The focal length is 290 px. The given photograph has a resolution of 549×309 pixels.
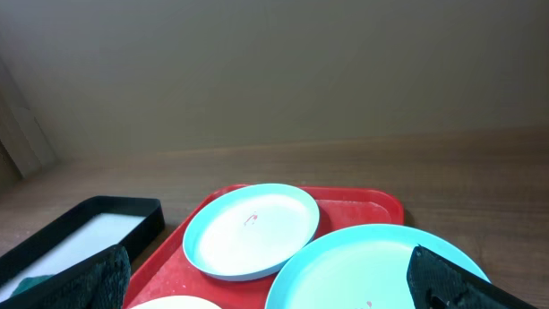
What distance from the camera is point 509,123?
52.3 centimetres

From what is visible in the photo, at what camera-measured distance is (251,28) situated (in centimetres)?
57.6

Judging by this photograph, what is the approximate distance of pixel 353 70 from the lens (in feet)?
1.831

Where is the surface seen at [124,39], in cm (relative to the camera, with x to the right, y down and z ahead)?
(-35.4, -27.0, 67.0)

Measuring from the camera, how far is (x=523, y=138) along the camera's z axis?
19.11 inches

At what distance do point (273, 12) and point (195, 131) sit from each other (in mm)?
340

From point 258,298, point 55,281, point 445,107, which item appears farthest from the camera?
point 445,107

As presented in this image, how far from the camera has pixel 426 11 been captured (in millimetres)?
482

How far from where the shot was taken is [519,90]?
1.626 ft

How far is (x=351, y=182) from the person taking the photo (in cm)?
46.8

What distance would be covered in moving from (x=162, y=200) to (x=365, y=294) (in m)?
0.398

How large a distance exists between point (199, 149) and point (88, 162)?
36.0 centimetres

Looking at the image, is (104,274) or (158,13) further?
(158,13)

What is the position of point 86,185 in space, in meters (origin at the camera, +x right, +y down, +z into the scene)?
(-0.446, 0.074, 0.676)

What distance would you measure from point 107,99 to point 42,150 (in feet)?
1.131

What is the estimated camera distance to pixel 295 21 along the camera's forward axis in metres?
0.547

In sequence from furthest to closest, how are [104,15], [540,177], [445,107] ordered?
[104,15]
[445,107]
[540,177]

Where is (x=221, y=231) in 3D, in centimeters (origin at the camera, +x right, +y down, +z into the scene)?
(-7.5, 11.0, 41.4)

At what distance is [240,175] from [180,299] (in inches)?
11.45

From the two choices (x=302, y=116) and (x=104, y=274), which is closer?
(x=104, y=274)

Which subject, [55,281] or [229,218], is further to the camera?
[229,218]

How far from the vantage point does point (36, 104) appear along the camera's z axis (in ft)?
2.781

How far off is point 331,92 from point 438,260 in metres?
0.536
